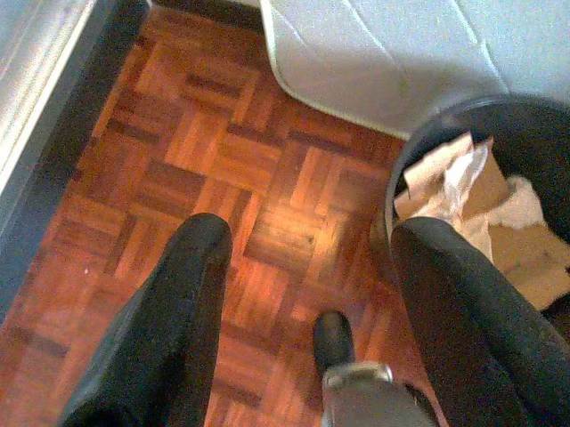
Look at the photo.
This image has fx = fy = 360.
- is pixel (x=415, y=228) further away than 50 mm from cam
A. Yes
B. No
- A
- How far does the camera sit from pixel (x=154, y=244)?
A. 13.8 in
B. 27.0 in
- B
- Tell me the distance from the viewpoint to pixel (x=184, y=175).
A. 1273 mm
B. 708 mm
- B
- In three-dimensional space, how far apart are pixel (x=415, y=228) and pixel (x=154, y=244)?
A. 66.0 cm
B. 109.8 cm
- A
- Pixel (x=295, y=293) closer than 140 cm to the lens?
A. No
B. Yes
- B
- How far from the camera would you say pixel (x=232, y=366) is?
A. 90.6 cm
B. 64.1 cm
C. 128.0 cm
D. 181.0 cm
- B
